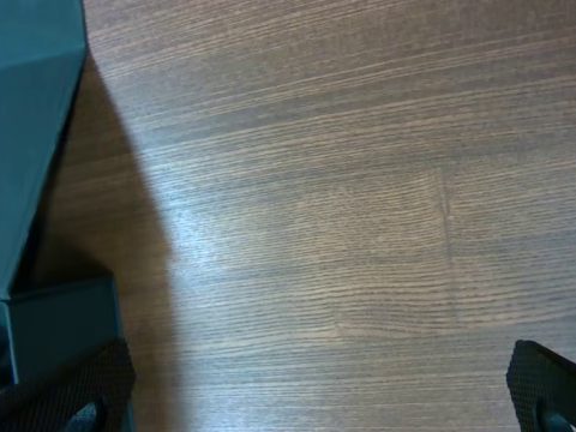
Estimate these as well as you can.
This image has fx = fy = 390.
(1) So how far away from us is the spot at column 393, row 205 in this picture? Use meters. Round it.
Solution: 0.24 meters
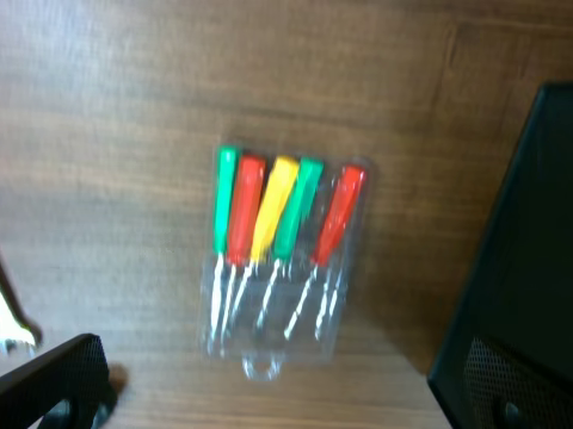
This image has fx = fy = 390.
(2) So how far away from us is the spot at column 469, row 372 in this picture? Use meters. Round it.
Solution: 0.09 meters
